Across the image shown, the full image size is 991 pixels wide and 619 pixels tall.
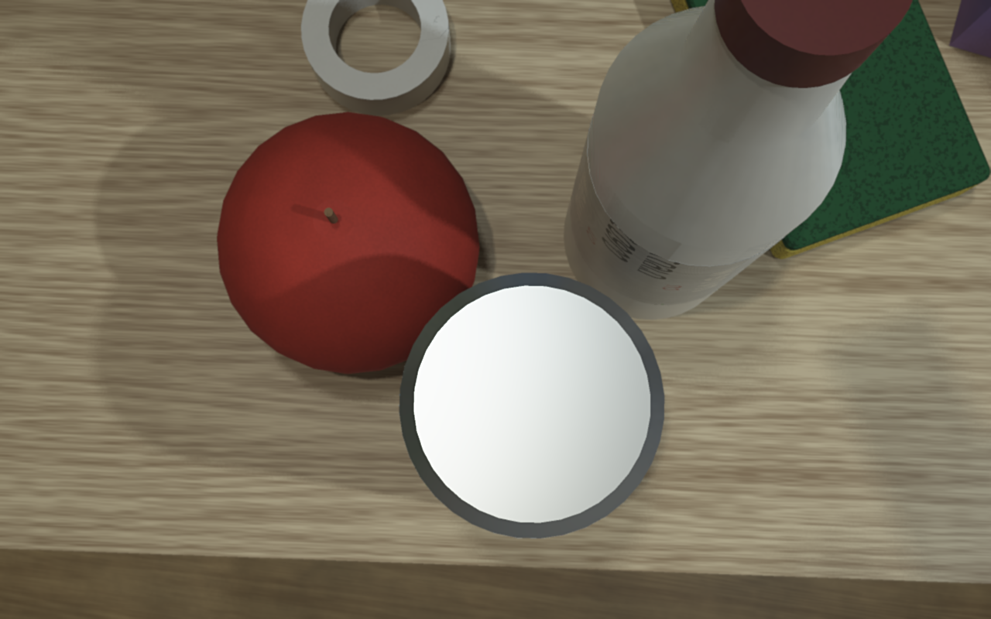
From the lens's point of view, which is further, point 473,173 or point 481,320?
point 473,173

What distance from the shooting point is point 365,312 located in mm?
351

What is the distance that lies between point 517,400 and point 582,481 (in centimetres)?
2.5

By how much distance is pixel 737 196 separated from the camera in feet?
0.860

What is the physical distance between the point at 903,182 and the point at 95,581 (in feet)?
3.145

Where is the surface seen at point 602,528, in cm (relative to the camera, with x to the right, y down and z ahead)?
(3.7, 7.5, 41.1)

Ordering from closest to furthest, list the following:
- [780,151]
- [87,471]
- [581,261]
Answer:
[780,151]
[581,261]
[87,471]

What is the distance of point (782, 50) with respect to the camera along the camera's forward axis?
19.5 cm

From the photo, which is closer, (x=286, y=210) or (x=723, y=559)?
(x=286, y=210)

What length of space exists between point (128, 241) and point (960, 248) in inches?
11.54

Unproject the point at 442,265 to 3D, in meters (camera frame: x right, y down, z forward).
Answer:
(-0.016, -0.013, 0.358)

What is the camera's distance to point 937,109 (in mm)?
404

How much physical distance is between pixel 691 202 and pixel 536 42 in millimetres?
182

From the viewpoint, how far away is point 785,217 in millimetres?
276

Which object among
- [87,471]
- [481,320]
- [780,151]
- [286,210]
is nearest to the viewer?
[780,151]

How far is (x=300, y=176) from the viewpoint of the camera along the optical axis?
13.80 inches

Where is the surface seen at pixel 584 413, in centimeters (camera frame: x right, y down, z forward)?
(2.2, 2.5, 29.4)

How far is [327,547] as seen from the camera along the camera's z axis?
16.14 inches

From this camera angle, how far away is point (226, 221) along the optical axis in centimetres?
36.3

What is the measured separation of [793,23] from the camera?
193 millimetres

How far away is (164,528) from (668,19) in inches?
9.74

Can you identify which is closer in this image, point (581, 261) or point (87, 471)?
point (581, 261)

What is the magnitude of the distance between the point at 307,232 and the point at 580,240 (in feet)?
0.274
